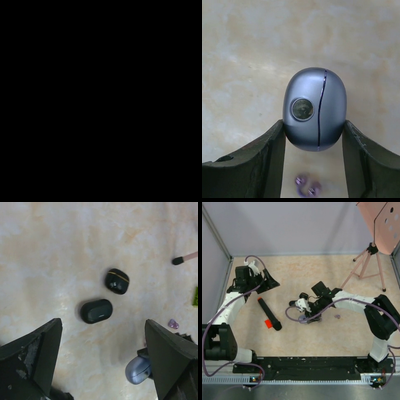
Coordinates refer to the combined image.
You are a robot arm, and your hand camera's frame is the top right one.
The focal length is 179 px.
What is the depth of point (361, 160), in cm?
8.1
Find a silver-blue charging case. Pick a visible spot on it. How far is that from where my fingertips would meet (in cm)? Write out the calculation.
Where the fingertips would meet: at (315, 124), depth: about 14.9 cm
Silver-blue charging case: at (314, 108), depth: about 12.3 cm
Forward = object depth - fingertip depth = 12.3 - 14.9 = -2.6 cm
Right of the fingertips: about 0.0 cm
Down from the fingertips: about -1.5 cm
Straight-line distance = sqrt(forward^2 + right^2 + down^2) = sqrt((-2.6)^2 + 0.0^2 + (-1.5)^2) = 3.0 cm
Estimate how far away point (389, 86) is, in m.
0.193
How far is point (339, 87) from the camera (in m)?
0.128
